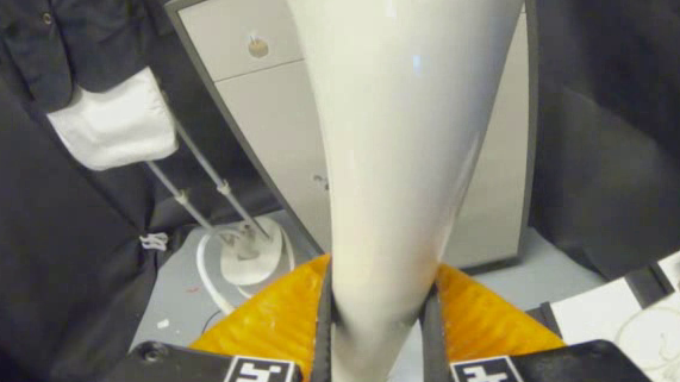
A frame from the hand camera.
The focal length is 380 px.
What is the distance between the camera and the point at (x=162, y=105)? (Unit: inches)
25.1
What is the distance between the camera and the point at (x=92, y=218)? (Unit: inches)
56.3
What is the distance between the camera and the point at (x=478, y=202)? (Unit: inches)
32.7
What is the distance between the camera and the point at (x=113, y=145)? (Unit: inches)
26.7
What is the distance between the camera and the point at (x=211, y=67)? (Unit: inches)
21.7
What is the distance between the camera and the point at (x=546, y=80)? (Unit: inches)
30.4
